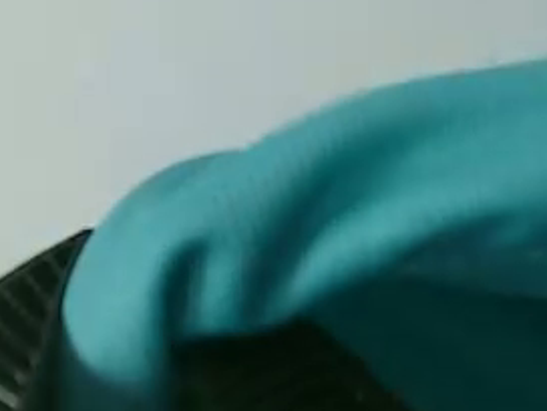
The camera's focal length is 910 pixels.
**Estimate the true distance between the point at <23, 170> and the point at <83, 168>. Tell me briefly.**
Taking depth into account, the point at <23, 170> and the point at <83, 168> are 0.041 meters apart.

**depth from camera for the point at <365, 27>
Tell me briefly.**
The point at <365, 27> is at a depth of 0.513 meters.

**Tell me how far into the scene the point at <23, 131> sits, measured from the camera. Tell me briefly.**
The point at <23, 131> is at a depth of 0.567 meters.

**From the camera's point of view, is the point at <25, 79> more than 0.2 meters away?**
yes

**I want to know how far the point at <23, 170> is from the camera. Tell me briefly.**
The point at <23, 170> sits 0.578 meters from the camera.

